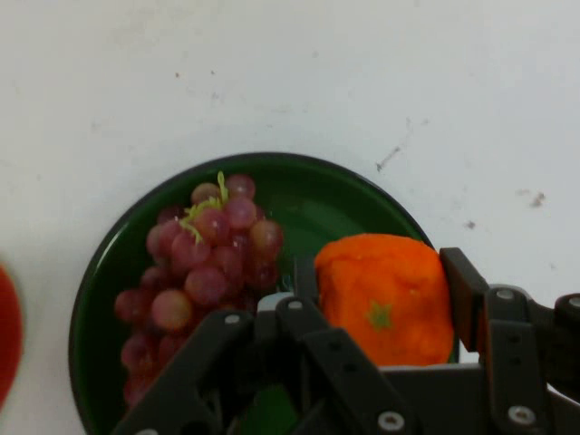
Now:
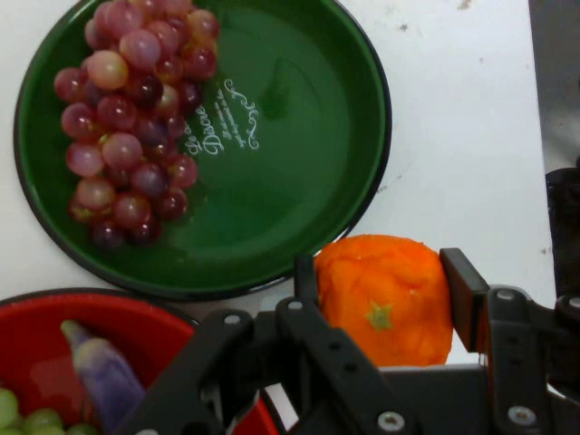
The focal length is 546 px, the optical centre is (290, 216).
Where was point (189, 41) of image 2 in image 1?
[253, 256]
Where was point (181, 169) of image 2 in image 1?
hidden
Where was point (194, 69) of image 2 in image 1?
[256, 283]
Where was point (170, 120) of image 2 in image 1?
hidden
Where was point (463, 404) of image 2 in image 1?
on the gripper
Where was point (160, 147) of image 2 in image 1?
hidden
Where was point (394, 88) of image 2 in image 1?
hidden
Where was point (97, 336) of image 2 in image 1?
out of view
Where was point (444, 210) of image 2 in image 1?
out of view
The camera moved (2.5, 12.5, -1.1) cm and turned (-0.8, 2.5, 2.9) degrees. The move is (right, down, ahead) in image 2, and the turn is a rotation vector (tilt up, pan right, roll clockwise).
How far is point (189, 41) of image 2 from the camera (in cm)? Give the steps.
Match in image 1: (253, 256)
Lens distortion: small
Without the rotation = (253, 256) rotated by (0.8, -2.5, -2.9) degrees = (231, 251)
Parallax in y = 251 - 41 = 210 px
Pixels from centre = 251 - 216 = 35 px
Depth = (focal length * move down - pixels from centre * move ahead) / parallax = (546 * 12.5 - 35 * (-1.1)) / 210 = (6825 - (-38.5)) / 210 = 6863.5 / 210 = 32.7 cm
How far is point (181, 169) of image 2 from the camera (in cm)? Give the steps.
Match in image 1: hidden, so can't triangulate
Depth by eye ~ 31.8 cm
